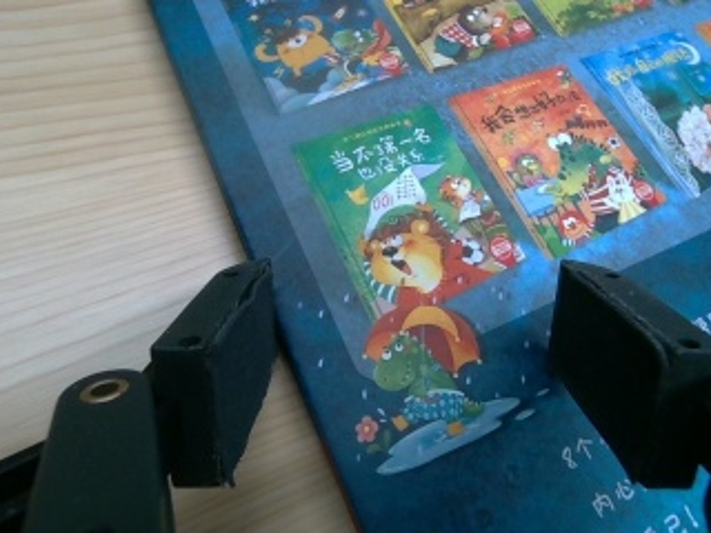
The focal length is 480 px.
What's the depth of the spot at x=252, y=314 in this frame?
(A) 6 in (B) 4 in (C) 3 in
(C) 3 in
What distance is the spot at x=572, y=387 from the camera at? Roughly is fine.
3 in
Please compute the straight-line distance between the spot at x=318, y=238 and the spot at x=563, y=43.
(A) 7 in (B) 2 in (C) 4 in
(C) 4 in
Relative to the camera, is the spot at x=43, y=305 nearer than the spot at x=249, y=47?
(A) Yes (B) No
(A) Yes
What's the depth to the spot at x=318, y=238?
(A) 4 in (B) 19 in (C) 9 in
(A) 4 in
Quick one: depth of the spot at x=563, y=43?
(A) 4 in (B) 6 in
(B) 6 in
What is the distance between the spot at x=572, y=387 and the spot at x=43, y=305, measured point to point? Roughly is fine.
4 in
